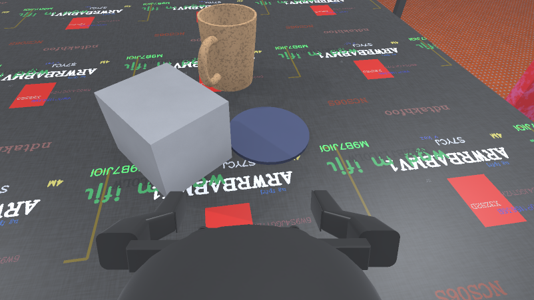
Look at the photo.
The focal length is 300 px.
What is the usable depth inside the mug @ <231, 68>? 86 millimetres
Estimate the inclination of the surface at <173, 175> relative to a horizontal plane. 90 deg
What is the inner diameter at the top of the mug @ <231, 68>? 65 millimetres
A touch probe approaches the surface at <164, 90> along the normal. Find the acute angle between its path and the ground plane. 90 deg
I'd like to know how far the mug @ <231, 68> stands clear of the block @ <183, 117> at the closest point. 34 millimetres
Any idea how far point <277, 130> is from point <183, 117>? 122 millimetres
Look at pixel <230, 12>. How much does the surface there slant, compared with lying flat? 88 deg
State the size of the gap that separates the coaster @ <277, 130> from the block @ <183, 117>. 6 millimetres
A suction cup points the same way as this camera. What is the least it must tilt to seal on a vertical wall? 45 deg
